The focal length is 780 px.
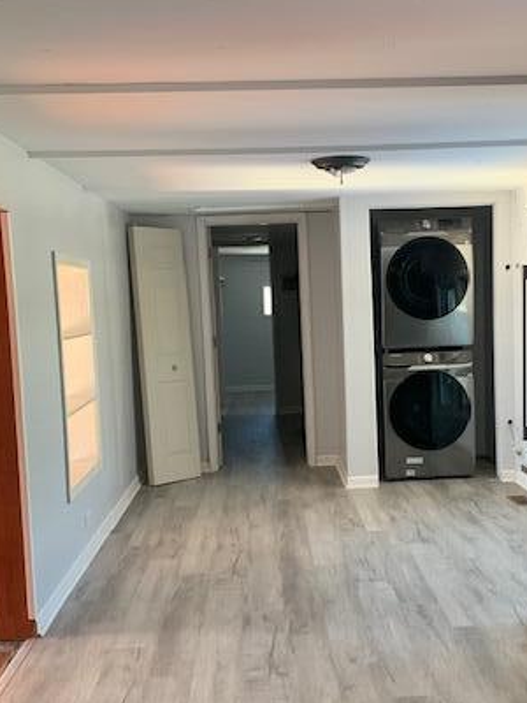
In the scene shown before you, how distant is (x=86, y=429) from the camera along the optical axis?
4.64 meters

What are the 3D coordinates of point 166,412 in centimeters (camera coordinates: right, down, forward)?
(-76, 48, 621)

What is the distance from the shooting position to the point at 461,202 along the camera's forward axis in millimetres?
5771

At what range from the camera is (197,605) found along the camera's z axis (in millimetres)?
3735

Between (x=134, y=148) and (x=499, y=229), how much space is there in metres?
3.20

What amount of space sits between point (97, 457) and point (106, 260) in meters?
1.41

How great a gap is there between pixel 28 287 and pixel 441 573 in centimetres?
246

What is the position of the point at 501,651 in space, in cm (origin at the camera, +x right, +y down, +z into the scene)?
(96, 121, 306)

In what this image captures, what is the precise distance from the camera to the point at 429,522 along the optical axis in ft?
15.9

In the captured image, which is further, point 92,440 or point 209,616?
point 92,440

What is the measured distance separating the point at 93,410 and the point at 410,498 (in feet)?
7.43

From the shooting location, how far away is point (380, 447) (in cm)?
596

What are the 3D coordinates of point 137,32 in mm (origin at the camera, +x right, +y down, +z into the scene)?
(-326, -836, 2110)

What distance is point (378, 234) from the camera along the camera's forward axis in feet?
19.1

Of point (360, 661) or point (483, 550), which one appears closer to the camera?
point (360, 661)

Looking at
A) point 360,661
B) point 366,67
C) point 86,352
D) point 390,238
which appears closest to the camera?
point 366,67

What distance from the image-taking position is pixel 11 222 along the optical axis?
3449mm

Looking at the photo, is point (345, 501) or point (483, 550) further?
point (345, 501)

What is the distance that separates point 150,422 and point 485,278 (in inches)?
112

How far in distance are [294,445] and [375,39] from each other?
5.63 metres

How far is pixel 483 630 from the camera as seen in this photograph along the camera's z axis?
3262 millimetres

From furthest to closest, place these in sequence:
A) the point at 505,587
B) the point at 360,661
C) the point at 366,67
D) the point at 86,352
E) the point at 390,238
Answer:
the point at 390,238 → the point at 86,352 → the point at 505,587 → the point at 360,661 → the point at 366,67

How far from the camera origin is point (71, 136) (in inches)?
132
